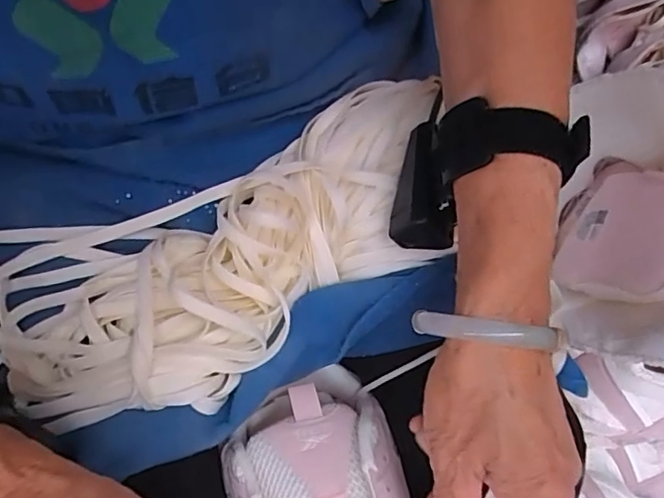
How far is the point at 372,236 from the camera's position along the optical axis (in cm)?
33.1

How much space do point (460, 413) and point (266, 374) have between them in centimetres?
13.0

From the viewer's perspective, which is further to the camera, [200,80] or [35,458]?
[200,80]

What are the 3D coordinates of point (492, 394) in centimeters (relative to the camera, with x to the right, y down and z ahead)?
(6.4, 5.8, 22.1)

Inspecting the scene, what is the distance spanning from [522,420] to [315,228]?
0.164 m

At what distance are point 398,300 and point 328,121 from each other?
12.3cm

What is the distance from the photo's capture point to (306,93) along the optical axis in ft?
1.106

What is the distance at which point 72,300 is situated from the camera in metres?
0.313

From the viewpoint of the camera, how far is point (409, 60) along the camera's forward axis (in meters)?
0.387

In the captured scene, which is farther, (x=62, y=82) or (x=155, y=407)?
(x=155, y=407)

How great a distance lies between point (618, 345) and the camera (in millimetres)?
271

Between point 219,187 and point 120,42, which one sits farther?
point 219,187

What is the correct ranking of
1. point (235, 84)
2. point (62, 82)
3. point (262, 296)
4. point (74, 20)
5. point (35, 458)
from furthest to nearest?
1. point (262, 296)
2. point (235, 84)
3. point (62, 82)
4. point (74, 20)
5. point (35, 458)

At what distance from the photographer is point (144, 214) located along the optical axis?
1.079 ft

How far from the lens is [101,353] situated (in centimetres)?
29.4

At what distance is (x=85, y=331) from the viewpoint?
0.295 meters

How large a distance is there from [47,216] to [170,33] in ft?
0.451

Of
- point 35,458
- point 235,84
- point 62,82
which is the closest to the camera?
point 35,458

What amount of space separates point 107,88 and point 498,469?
0.247 m

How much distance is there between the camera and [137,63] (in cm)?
26.2

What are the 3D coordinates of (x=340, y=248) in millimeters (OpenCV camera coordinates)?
(5, 0, 337)

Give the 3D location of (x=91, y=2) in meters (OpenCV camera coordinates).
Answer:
(-0.103, -0.105, 0.233)

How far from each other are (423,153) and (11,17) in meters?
0.208
